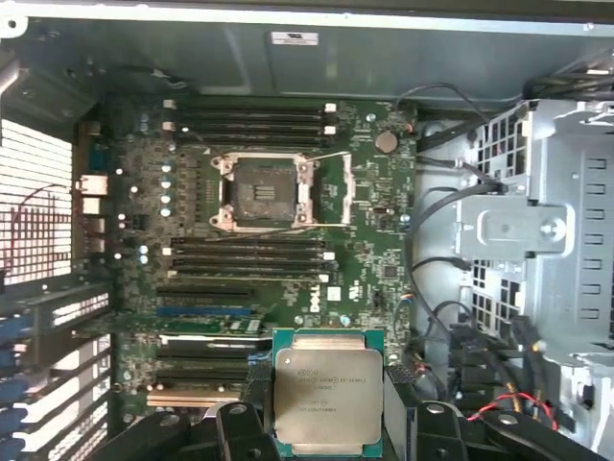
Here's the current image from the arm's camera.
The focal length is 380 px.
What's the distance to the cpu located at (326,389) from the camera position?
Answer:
Roughly 14.8 centimetres.
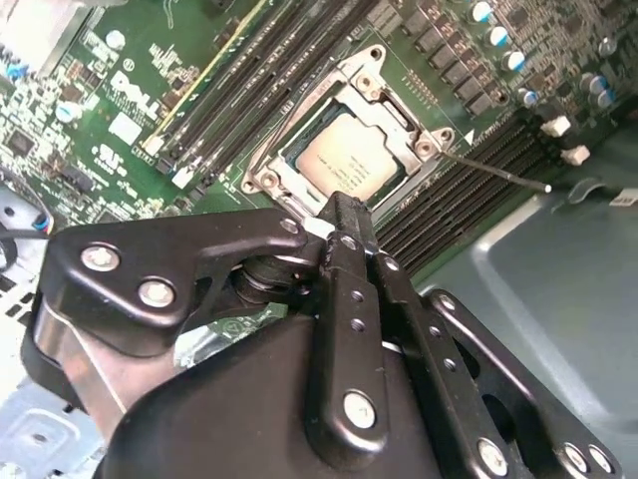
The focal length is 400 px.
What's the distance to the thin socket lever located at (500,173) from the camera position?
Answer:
Roughly 21.6 centimetres.
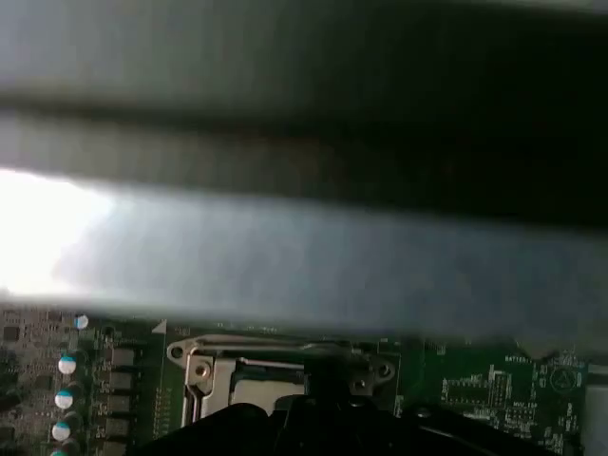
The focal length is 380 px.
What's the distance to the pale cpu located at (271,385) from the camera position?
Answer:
Roughly 16.5 centimetres.
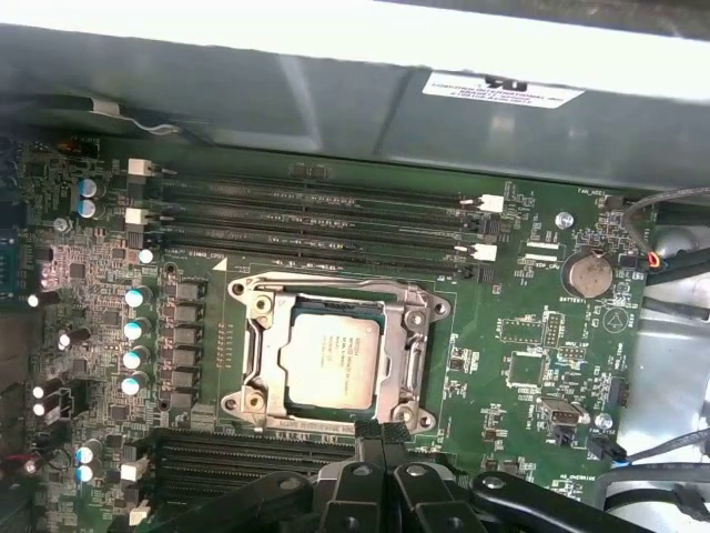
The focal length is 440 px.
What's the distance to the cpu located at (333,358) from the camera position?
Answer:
Roughly 20.3 centimetres.
